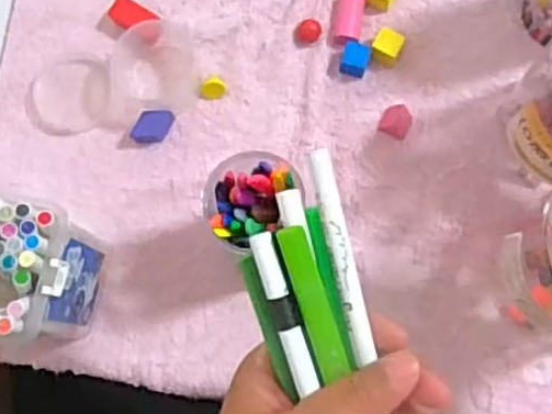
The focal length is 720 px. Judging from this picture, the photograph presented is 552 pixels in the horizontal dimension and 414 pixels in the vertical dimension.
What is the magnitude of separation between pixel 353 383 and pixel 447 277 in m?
0.253

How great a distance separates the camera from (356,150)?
546 millimetres

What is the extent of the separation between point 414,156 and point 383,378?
0.917 ft

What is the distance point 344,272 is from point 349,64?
0.285 metres

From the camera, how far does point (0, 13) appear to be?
58.0 cm

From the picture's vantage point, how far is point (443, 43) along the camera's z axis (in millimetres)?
565

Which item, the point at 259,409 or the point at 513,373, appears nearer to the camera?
the point at 259,409

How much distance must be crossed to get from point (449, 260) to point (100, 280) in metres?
0.256

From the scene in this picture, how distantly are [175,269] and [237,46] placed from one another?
18.2cm

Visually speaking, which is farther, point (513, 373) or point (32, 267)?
point (513, 373)

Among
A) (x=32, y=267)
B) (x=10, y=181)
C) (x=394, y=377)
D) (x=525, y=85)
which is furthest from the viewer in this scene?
(x=10, y=181)

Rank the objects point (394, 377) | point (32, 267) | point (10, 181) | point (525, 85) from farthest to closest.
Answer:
point (10, 181) → point (525, 85) → point (32, 267) → point (394, 377)

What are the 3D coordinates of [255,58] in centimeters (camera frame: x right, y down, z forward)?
(-1.7, -11.9, 56.6)

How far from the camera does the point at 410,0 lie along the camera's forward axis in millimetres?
571

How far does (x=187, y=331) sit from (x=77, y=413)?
12.9 cm

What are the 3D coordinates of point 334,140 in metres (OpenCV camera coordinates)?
(0.044, -0.052, 0.548)

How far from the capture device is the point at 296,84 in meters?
0.563

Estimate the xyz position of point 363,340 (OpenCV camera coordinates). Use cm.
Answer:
(3.7, 5.5, 30.5)

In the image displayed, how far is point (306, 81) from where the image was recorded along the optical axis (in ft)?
1.843

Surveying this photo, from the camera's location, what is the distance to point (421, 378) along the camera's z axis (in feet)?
0.962

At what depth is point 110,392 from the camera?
0.593 m

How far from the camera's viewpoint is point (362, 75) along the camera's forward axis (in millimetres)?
558

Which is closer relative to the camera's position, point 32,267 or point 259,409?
point 259,409
